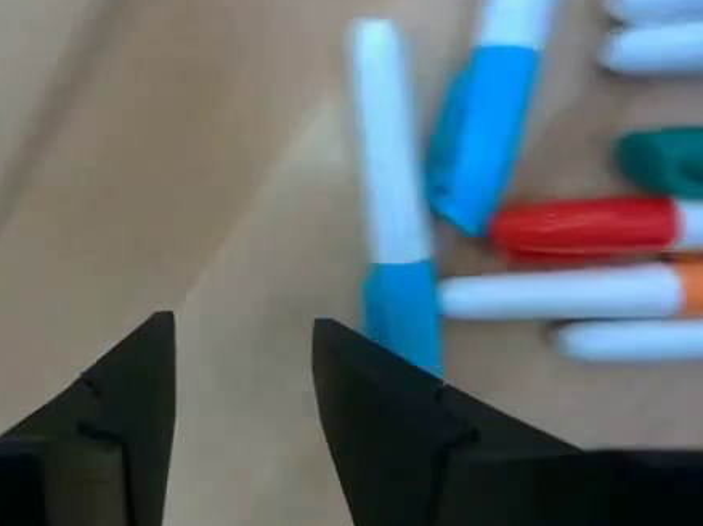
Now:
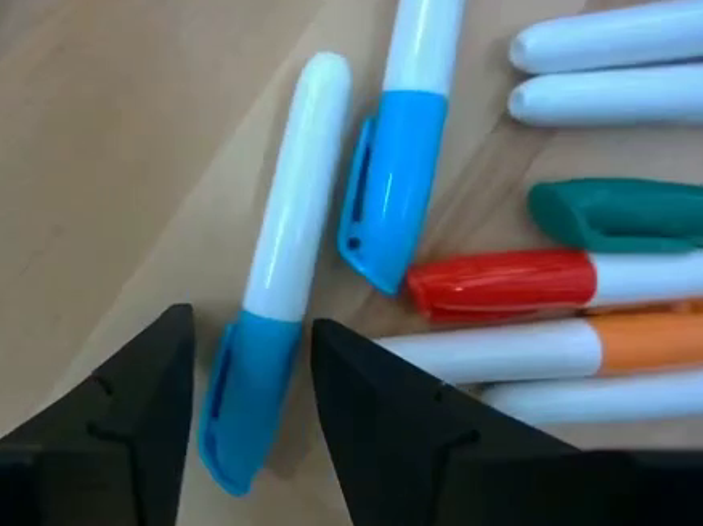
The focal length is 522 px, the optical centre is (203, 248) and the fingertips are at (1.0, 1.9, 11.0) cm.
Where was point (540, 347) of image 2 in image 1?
[618, 288]
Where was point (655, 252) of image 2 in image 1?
out of view
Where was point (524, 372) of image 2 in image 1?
[603, 311]
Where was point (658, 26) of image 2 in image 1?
out of view
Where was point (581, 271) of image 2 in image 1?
[665, 217]
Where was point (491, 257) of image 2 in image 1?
[574, 203]
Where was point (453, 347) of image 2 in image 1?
[533, 286]
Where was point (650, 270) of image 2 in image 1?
out of view
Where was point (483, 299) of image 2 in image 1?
[565, 241]
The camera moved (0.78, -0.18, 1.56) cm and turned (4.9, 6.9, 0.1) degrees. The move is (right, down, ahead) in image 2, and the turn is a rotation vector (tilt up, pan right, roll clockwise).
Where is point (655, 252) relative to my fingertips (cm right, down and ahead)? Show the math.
Match in image 1: out of view, so can't triangulate
Estimated depth ≈ 10.2 cm
Right of the camera ≈ 9.0 cm
Down from the camera ≈ 0.1 cm
From the fingertips = (right, down, depth) - fingertips = (9.0, 0.1, 10.2) - (1.0, 1.9, 11.0) = (8.0, -1.8, -0.8) cm
Would the fingertips close on that exact spot? no
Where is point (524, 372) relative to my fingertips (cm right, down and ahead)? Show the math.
Match in image 1: (603, 311)
Lens distortion: small, but the point shifts too little to triangulate reliably
Estimated depth ≈ 10.5 cm
Right of the camera = (x - centre x) * depth / focal length = (524 - 203) * 10.5 / 522 = 6.5 cm
Down from the camera = (y - centre y) * depth / focal length = (372 - 248) * 10.5 / 522 = 2.5 cm
From the fingertips = (right, down, depth) - fingertips = (6.5, 2.5, 10.5) - (1.0, 1.9, 11.0) = (5.5, 0.6, -0.5) cm
Would the fingertips close on that exact spot? no
